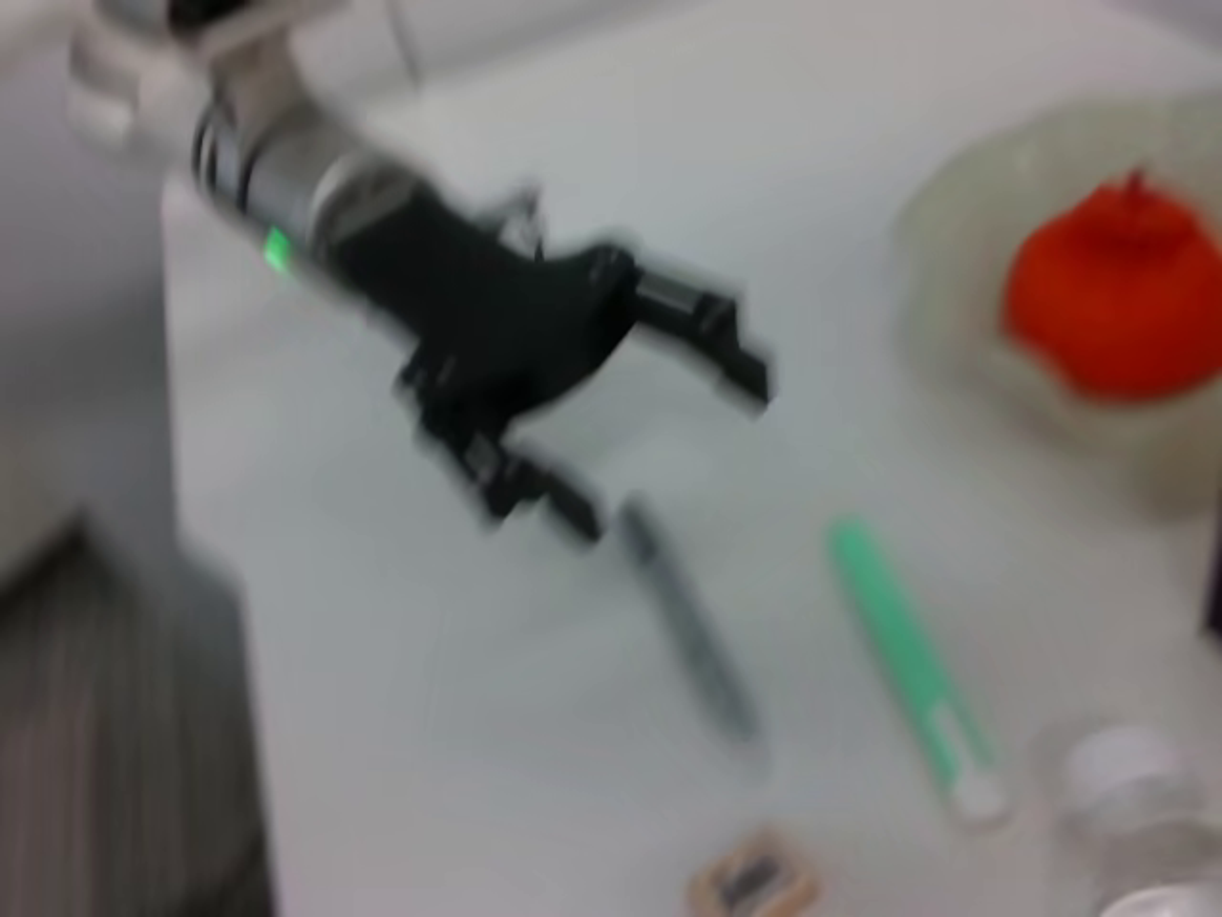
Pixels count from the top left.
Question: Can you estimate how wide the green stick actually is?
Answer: approximately 0.7 inches

